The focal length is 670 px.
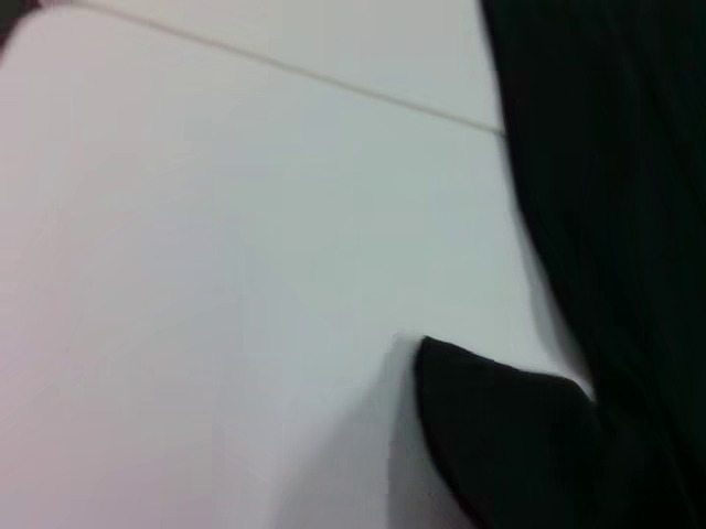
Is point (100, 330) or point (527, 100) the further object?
point (527, 100)

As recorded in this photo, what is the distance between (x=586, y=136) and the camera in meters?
0.375

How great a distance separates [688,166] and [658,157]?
2.0 centimetres

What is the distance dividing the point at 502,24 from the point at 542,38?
2.6 cm

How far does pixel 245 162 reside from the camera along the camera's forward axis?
289 millimetres

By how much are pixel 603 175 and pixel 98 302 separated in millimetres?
262

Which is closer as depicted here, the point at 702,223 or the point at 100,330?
the point at 100,330

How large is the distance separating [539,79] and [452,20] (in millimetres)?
64

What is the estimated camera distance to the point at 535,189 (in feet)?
1.129

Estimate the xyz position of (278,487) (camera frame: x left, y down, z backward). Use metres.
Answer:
(0.021, 0.070, -0.216)

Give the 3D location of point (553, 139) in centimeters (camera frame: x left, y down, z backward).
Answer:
(-11.3, -7.1, -36.9)

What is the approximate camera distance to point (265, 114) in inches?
12.20

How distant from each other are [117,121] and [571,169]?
0.228m

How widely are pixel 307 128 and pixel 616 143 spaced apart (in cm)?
17.8

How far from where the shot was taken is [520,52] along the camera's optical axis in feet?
1.342

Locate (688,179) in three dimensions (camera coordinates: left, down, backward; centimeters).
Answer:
(-19.1, -5.0, -37.9)

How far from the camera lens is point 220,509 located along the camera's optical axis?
0.206 metres

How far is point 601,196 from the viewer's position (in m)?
0.349

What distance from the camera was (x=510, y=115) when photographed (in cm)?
37.5

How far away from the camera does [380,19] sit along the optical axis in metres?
0.384
